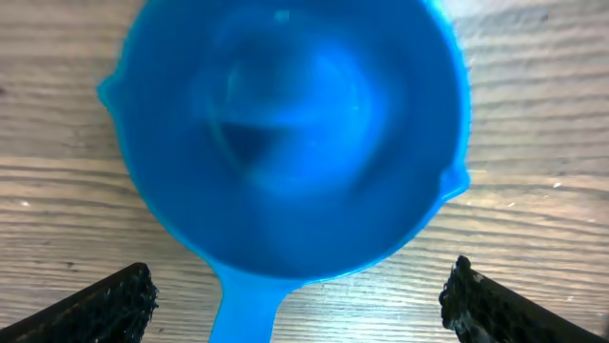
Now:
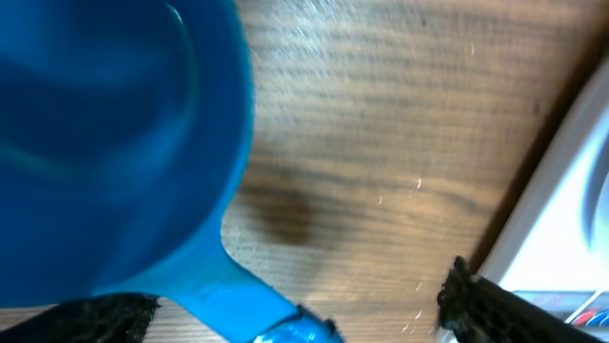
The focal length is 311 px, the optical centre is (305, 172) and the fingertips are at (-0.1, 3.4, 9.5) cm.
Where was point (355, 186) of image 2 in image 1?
[482, 189]
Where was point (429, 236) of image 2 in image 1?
[577, 239]
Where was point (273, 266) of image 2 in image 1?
[404, 270]
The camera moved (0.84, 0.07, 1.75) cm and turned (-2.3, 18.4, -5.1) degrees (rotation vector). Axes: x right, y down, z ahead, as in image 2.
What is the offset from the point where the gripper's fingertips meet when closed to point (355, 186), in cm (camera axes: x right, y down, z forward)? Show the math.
Match in image 1: (482, 189)
Lens distortion: small, but the point shifts too little to triangulate reliably
Depth ≈ 13.0 cm
Right of the camera = (x − centre x) × depth / focal length = (355 − 305) × 13.0 / 311 = 2.1 cm
Down from the camera = (y − centre y) × depth / focal length = (186 − 172) × 13.0 / 311 = 0.6 cm
Offset = (right, down, depth) − fingertips = (2.1, 0.6, 13.0) − (-0.1, 3.4, 9.5) = (2.2, -2.8, 3.5) cm
If I closed now, would that point be between the fingertips? no
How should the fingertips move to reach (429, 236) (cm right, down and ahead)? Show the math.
Match in image 1: (577, 239)
Lens distortion: small
Corrected for the turn = (577, 239) rotated by (2.3, -18.4, 5.1) degrees = (430, 231)
Parallax in y = 231 − 236 = -5 px, too small to triangulate
Depth ≈ 15.3 cm
Right of the camera = (x − centre x) × depth / focal length = (429 − 305) × 15.3 / 311 = 6.1 cm
Down from the camera = (y − centre y) × depth / focal length = (236 − 172) × 15.3 / 311 = 3.1 cm
Offset = (right, down, depth) − fingertips = (6.1, 3.1, 15.3) − (-0.1, 3.4, 9.5) = (6.2, -0.3, 5.8) cm
If I closed now, would that point be between the fingertips? no
